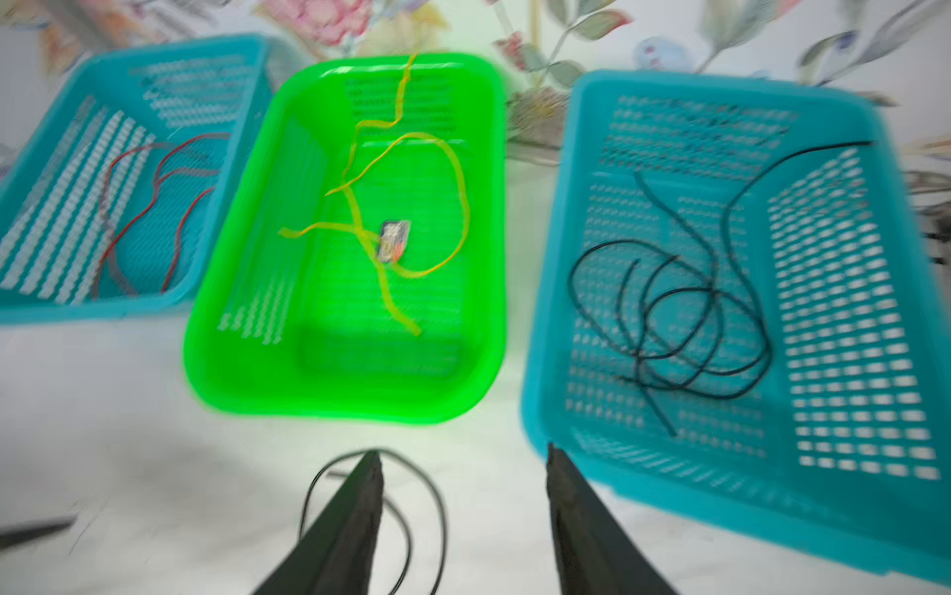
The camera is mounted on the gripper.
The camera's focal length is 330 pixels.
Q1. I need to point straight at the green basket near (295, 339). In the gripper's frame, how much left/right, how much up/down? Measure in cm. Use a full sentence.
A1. It's 18.5 cm to the left and 12.1 cm down in the gripper's frame.

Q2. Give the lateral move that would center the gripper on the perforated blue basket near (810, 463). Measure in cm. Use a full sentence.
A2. Taken left-right from the claw, the perforated blue basket near (810, 463) is located 27.5 cm to the right.

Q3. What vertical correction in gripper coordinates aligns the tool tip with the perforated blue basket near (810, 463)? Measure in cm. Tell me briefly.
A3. It's 15.0 cm down.

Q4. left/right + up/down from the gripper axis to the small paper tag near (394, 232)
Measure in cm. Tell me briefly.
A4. It's 8.8 cm to the left and 3.8 cm down.

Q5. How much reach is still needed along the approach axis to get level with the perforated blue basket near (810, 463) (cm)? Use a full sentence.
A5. In the gripper's forward direction, the gap from the tips to the perforated blue basket near (810, 463) measures 11.8 cm.

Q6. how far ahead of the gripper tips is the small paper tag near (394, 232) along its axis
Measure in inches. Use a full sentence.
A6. Measured along the approach axis, the fingertips are short of the small paper tag near (394, 232) by 12.7 in.

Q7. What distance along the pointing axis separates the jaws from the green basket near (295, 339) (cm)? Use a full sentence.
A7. The gripper's remaining advance to be level with the green basket near (295, 339) is 23.2 cm.

